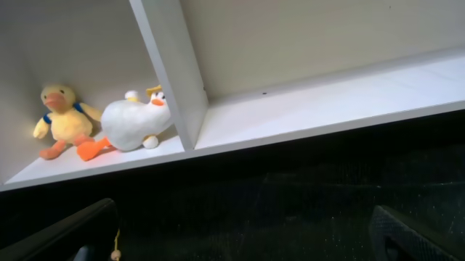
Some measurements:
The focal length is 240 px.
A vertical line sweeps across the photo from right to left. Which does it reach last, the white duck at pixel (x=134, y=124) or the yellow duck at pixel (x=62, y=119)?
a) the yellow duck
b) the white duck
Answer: a
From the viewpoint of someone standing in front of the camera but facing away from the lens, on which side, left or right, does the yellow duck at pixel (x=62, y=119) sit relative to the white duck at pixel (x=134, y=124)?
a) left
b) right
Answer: a
